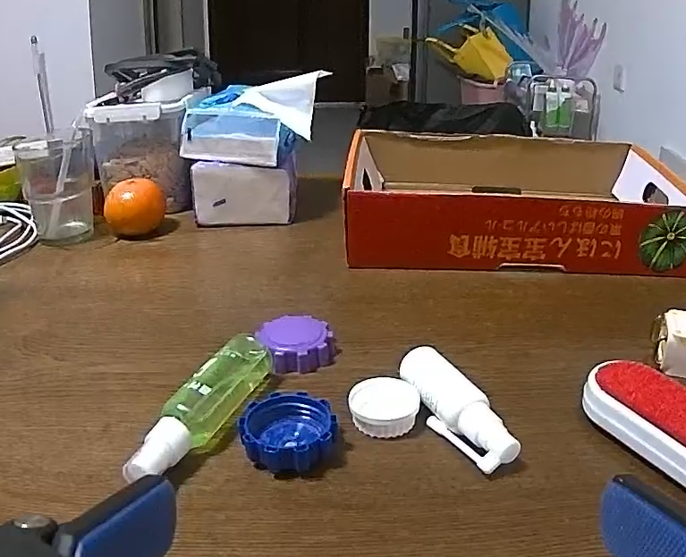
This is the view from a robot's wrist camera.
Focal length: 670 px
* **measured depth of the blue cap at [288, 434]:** 14.7 in
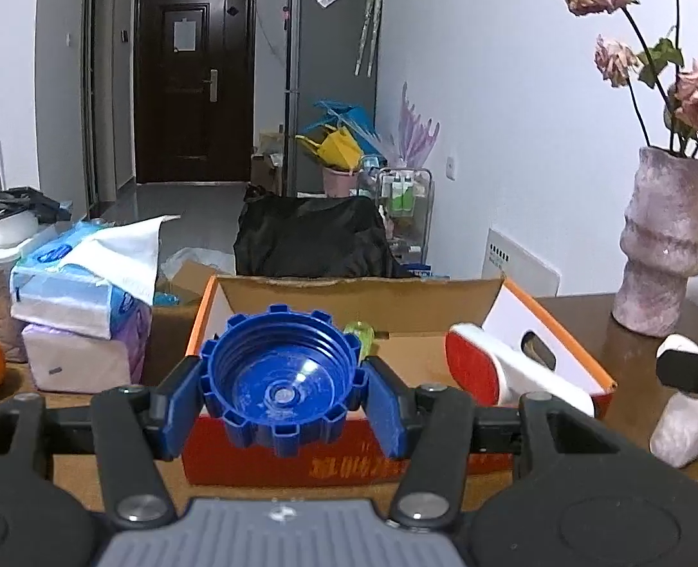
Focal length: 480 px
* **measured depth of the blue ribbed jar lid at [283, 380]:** 6.0 in
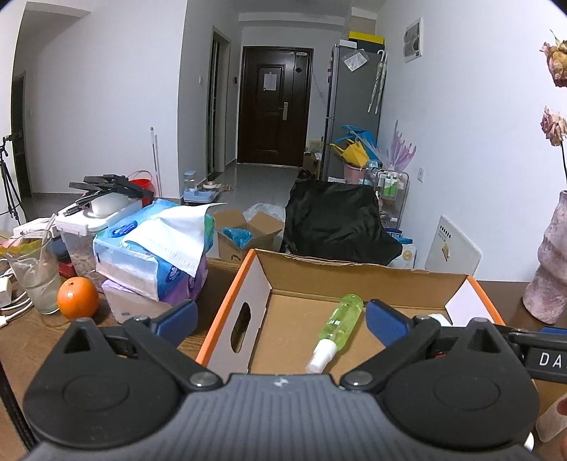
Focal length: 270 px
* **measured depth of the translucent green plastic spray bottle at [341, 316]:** 12.3 in
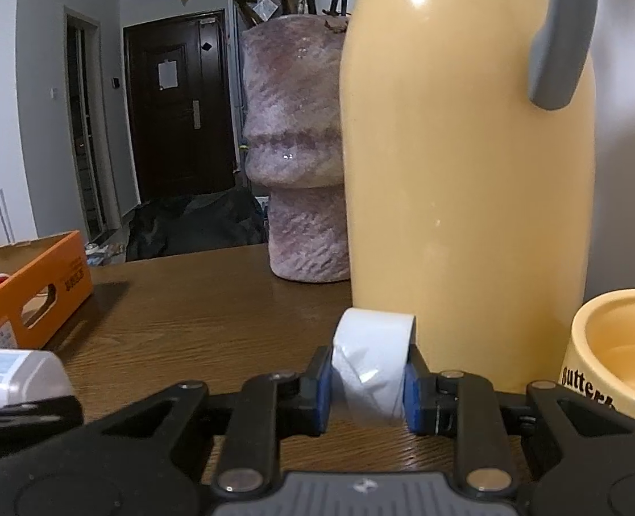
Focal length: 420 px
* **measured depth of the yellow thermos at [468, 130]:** 6.2 in
